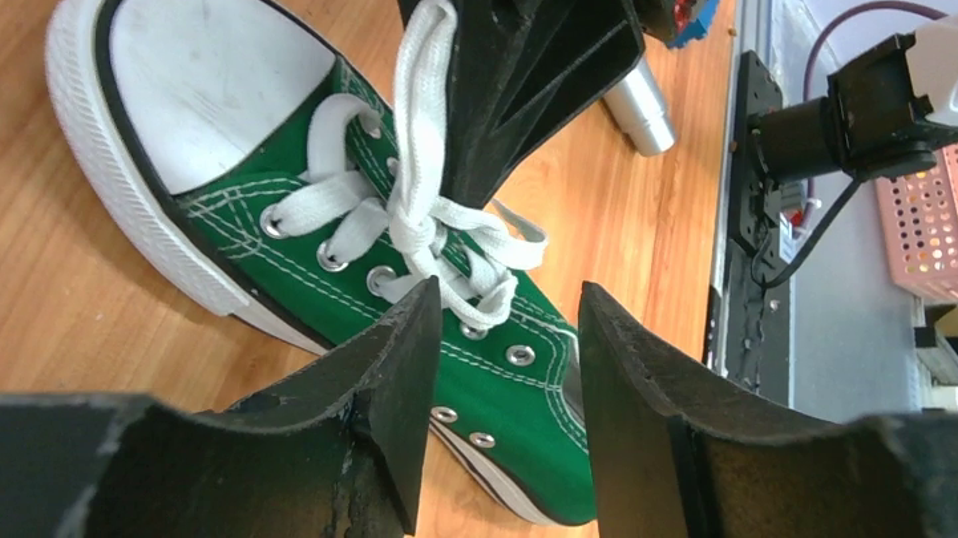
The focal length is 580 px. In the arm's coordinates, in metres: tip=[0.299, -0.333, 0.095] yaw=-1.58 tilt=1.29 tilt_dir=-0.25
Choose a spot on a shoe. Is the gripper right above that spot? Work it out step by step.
Shoe: at (263, 176)
Where the gripper would land: (357, 325)
Error right in the picture ≈ -0.053 m
Error up in the picture ≈ 0.030 m
Picture right, in the arm's axes = (cos(yaw), sin(yaw)) = (cos(-1.58), sin(-1.58)) = (-0.009, -1.000)
Picture up, in the arm's axes = (-sin(yaw), cos(yaw)) = (1.000, -0.009)
Move = error right × picture right + error up × picture up = -0.053 × (-0.009, -1.000) + 0.030 × (1.000, -0.009) = (0.030, 0.053) m
Goal = tip + move = (0.299, -0.333) + (0.030, 0.053) = (0.329, -0.280) m
Length of the move = √(0.030² + 0.053²) = 0.061 m
Lined up (within 0.02 m)? 0.061 ≥ 0.02, so no
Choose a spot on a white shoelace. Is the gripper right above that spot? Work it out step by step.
White shoelace: at (420, 215)
Where the gripper would land: (357, 325)
Error right in the picture ≈ -0.020 m (as if seen from straight overhead; perspective puts the point's pixel right of the landing spot)
Error up in the picture ≈ 0.019 m
Picture right, in the arm's axes = (cos(yaw), sin(yaw)) = (cos(-1.58), sin(-1.58)) = (-0.009, -1.000)
Picture up, in the arm's axes = (-sin(yaw), cos(yaw)) = (1.000, -0.009)
Move = error right × picture right + error up × picture up = -0.020 × (-0.009, -1.000) + 0.019 × (1.000, -0.009) = (0.019, 0.020) m
Goal = tip + move = (0.299, -0.333) + (0.019, 0.020) = (0.318, -0.313) m
Length of the move = √(0.019² + 0.020²) = 0.028 m
Lined up (within 0.02 m)? 0.028 ≥ 0.02, so no
